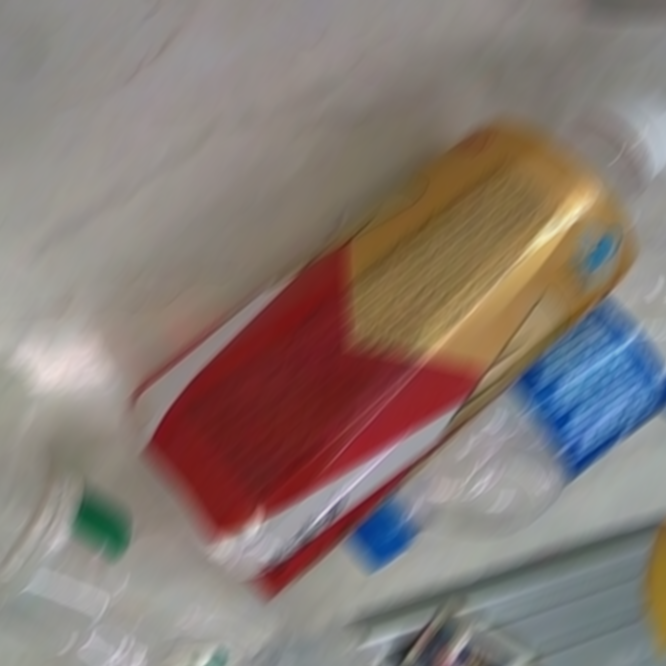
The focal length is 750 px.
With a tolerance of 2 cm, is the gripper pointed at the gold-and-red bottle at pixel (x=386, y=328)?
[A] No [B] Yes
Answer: [A]
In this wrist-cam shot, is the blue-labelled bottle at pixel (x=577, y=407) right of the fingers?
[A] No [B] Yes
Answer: [B]
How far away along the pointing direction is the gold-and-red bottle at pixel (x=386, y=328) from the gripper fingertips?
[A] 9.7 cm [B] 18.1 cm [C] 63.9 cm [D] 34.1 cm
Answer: [A]
